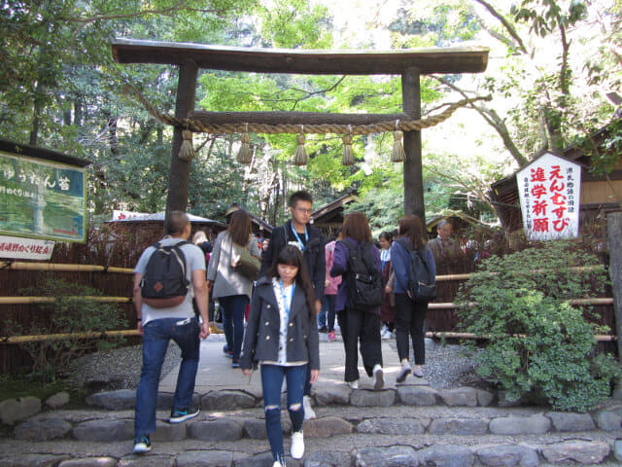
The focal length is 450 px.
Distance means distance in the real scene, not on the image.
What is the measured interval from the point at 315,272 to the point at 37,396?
2.94 meters

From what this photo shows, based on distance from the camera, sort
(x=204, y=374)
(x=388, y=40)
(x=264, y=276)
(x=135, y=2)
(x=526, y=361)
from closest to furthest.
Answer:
(x=264, y=276) → (x=526, y=361) → (x=204, y=374) → (x=135, y=2) → (x=388, y=40)

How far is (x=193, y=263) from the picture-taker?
3877 millimetres

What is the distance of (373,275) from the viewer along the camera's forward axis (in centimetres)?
450

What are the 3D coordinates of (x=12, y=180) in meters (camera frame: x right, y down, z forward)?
(-3.20, -0.57, 4.78)

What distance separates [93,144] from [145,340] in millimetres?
17522

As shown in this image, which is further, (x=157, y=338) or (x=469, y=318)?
(x=469, y=318)

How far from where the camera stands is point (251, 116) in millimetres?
6535

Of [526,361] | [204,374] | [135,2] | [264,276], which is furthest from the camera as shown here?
[135,2]

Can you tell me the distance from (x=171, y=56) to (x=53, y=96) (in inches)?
67.9

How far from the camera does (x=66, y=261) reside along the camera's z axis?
218 inches

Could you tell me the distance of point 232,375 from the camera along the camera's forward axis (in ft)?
17.1

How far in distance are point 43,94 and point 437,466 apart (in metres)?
5.60

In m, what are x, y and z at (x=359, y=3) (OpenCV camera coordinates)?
(1.67, -8.00, 15.55)

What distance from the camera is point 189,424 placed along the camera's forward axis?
3969 mm

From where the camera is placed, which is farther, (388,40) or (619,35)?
(388,40)

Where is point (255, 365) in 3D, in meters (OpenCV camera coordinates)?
(-0.43, 1.01, 3.44)

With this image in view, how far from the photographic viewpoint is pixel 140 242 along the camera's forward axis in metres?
7.00

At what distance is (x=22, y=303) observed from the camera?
4.86 metres

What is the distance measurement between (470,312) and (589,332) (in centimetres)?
113

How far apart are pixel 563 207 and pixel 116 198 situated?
17.2m

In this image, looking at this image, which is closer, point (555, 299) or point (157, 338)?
point (157, 338)

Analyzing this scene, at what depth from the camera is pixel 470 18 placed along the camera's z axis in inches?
567
